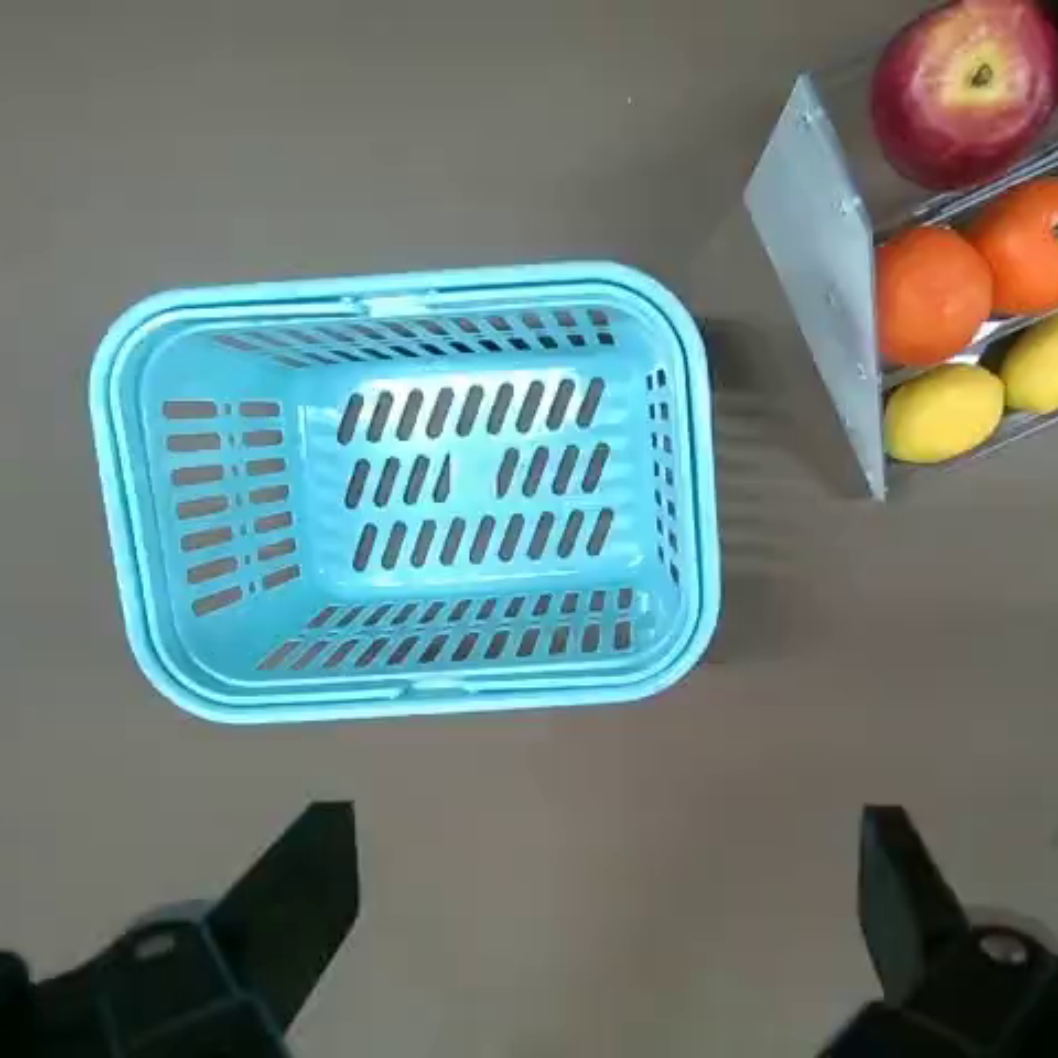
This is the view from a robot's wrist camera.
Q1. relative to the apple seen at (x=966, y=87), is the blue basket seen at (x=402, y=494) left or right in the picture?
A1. left

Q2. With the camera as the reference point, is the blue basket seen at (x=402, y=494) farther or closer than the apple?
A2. farther

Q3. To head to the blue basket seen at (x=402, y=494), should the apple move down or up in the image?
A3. down

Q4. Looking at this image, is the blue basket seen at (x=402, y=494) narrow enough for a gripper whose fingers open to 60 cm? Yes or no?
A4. yes

